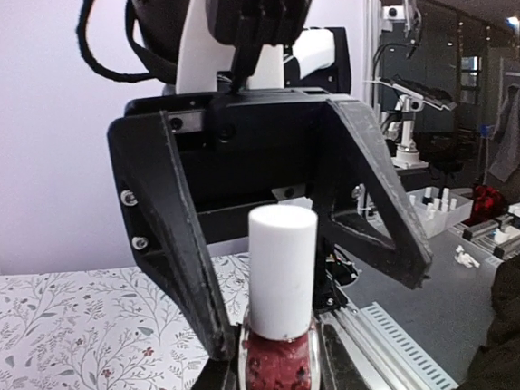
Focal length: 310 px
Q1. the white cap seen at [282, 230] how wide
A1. 0.6 inches

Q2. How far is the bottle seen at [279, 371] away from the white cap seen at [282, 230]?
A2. 1.4 inches

